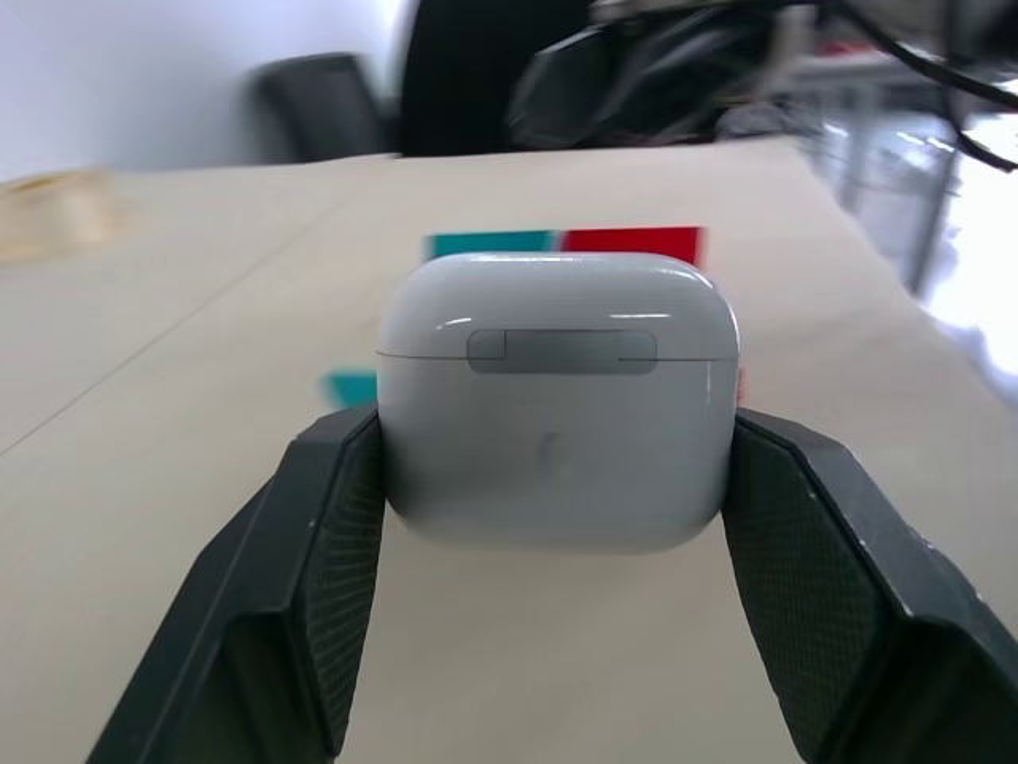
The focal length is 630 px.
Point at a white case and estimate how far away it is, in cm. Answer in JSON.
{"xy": [557, 389], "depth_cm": 8.6}
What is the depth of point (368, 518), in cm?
8.8
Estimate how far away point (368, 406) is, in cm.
9.8
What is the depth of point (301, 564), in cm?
6.1
